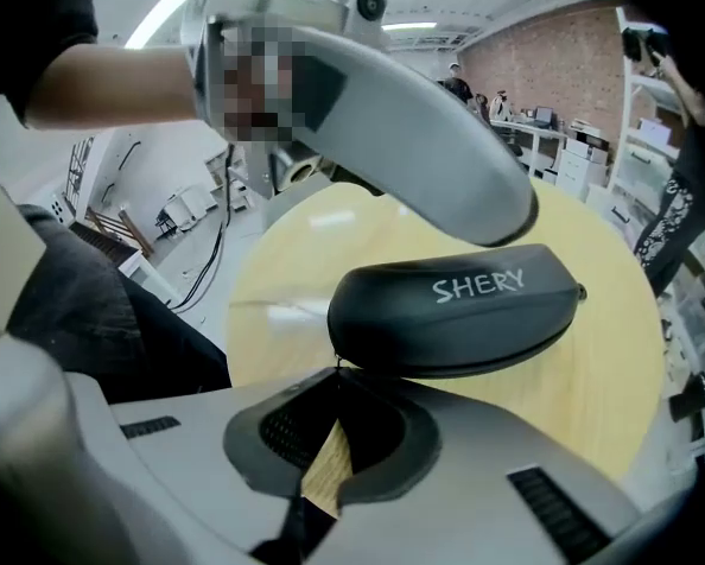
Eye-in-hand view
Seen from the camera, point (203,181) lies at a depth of 280.1cm.
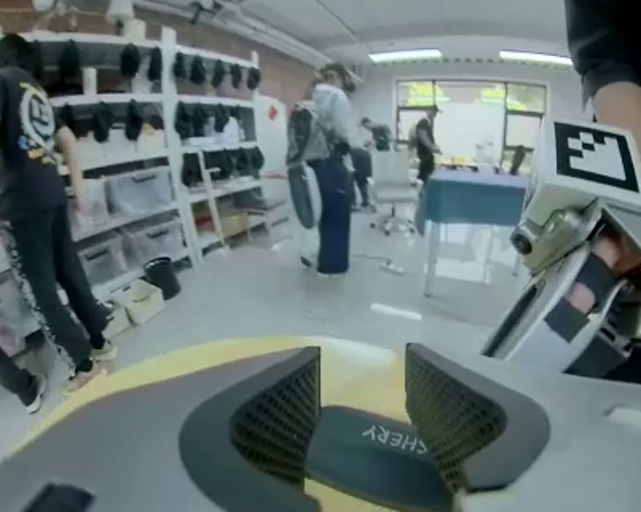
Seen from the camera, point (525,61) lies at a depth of 264.0cm.
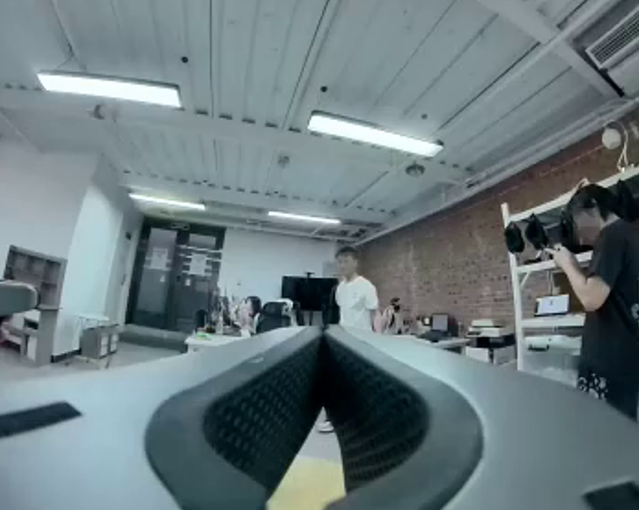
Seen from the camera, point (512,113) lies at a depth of 211.8cm.
